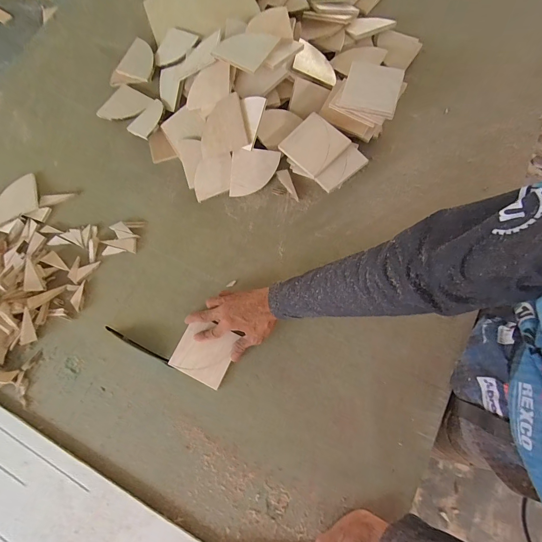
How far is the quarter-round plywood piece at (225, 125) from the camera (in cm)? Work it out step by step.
Edges: (230, 94), (229, 153)
Physical size ~ 11.7 cm
Apparent size = sqrt((230 - 229)**2 + (153 - 94)**2) = 59 px
Focal length ~ 320 px
Depth = focal length * physical size / apparent size = 320 * 11.7 / 59 = 63.5 cm
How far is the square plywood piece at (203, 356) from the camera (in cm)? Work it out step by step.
Edges: (214, 324), (187, 375)
Physical size ~ 10.3 cm
Apparent size = sqrt((214 - 187)**2 + (375 - 324)**2) = 58 px
Depth = focal length * physical size / apparent size = 320 * 10.3 / 58 = 56.8 cm
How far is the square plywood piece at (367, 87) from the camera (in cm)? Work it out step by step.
Edges: (345, 82), (399, 95)
Physical size ~ 10.7 cm
Apparent size = sqrt((399 - 345)**2 + (95 - 82)**2) = 56 px
Depth = focal length * physical size / apparent size = 320 * 10.7 / 56 = 61.1 cm
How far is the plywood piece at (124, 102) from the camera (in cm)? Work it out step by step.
Edges: (96, 115), (153, 100)
Physical size ~ 13.9 cm
Apparent size = sqrt((153 - 96)**2 + (115 - 100)**2) = 59 px
Depth = focal length * physical size / apparent size = 320 * 13.9 / 59 = 75.4 cm
